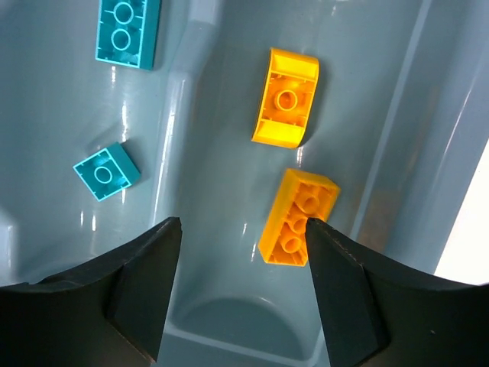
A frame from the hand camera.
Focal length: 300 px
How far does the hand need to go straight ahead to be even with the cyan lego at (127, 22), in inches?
4.8
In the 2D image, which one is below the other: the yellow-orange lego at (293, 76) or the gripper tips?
The gripper tips
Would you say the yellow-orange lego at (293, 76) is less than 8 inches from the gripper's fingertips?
Yes
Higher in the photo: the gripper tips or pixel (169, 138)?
Pixel (169, 138)
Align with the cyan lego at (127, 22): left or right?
left
